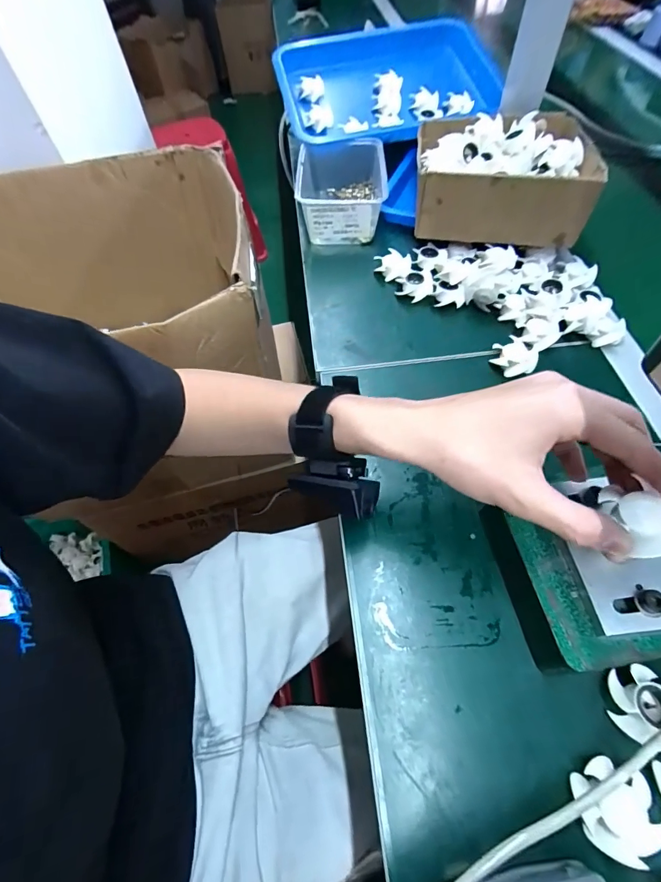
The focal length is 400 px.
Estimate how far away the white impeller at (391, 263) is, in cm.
50.0
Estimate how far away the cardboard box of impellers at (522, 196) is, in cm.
49.6
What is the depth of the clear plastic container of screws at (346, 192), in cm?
55.4
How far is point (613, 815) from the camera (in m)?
0.222
